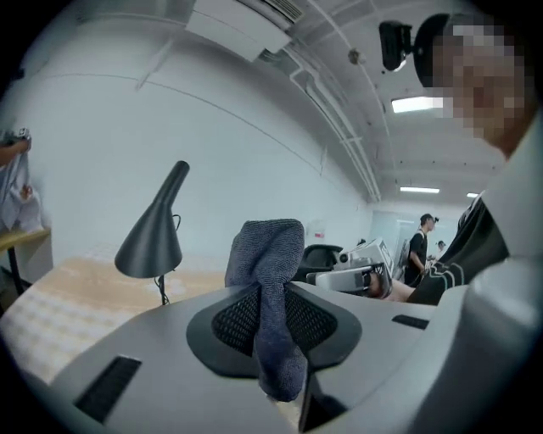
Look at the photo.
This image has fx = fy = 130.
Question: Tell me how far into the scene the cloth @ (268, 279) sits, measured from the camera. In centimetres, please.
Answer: 9.7 cm

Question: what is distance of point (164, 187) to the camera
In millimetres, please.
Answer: 254 mm

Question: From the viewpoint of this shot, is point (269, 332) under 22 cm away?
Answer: yes

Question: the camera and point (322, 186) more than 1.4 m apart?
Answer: yes

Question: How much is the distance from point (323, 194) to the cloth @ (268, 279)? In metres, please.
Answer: 2.417 m

